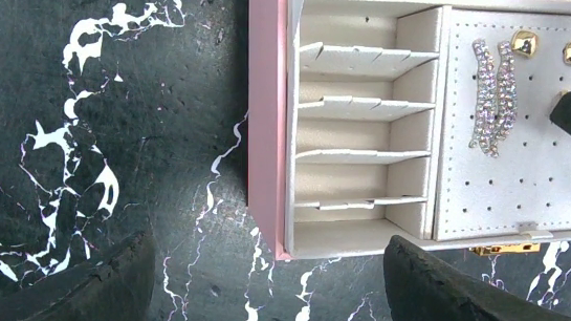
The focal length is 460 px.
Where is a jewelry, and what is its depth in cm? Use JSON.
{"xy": [484, 110], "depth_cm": 19.0}
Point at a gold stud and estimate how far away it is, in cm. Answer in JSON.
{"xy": [525, 40], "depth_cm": 18.8}
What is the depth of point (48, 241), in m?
0.243
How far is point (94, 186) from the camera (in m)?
0.241
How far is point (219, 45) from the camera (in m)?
0.237
